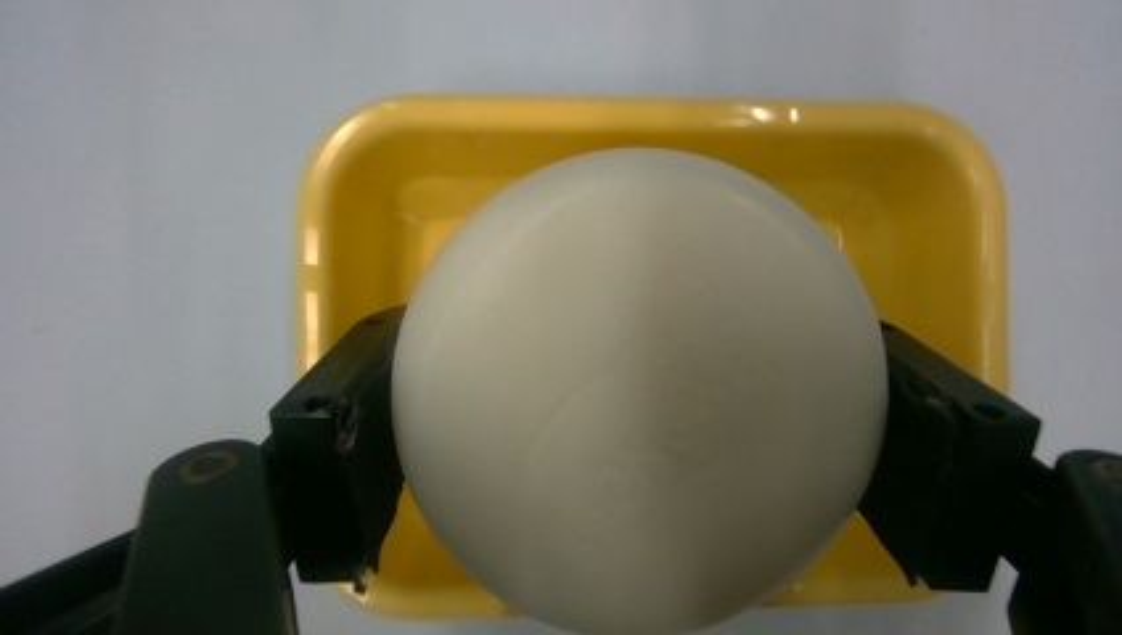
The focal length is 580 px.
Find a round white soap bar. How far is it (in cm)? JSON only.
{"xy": [641, 390], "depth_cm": 5.9}
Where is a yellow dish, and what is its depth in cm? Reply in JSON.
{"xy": [882, 165], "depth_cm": 11.3}
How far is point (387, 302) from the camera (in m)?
0.121
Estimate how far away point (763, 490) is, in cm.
6.1
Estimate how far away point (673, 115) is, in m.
0.103
